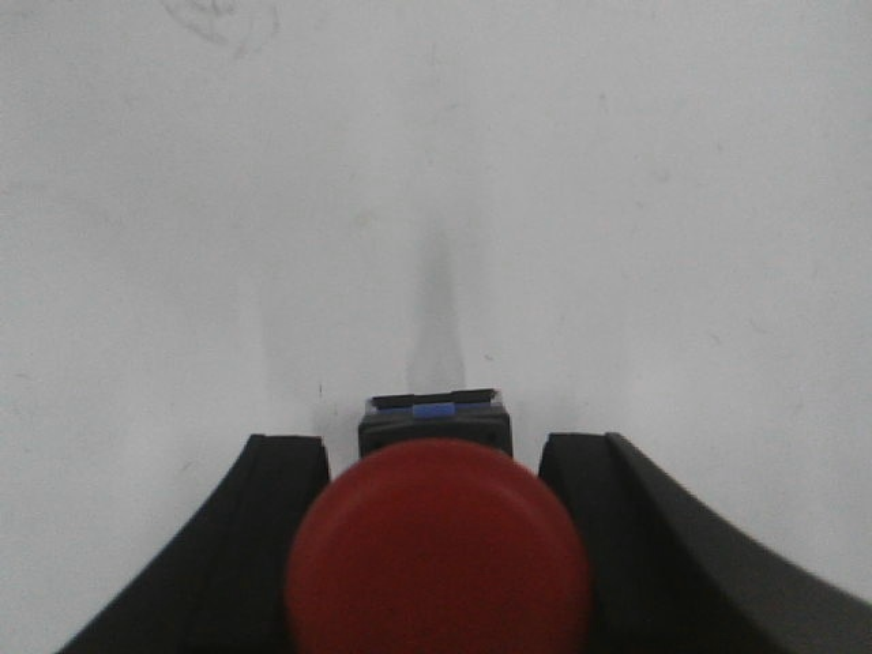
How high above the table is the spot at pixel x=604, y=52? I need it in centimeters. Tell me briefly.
The spot at pixel x=604, y=52 is 0.0 centimeters above the table.
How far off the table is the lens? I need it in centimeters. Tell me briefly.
The lens's height over the table is 17.0 centimeters.
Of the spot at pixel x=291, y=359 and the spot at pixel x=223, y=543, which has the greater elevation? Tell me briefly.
The one that's higher is the spot at pixel x=223, y=543.
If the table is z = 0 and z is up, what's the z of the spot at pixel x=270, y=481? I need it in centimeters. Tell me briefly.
Measured up from the table, the spot at pixel x=270, y=481 is at 7.0 centimeters.
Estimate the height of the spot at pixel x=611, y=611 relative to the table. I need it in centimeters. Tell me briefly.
The spot at pixel x=611, y=611 is 9.3 centimeters above the table.
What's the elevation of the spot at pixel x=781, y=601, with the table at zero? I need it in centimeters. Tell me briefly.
The spot at pixel x=781, y=601 is 10.5 centimeters above the table.
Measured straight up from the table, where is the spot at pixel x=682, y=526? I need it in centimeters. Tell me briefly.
The spot at pixel x=682, y=526 is 8.8 centimeters above the table.
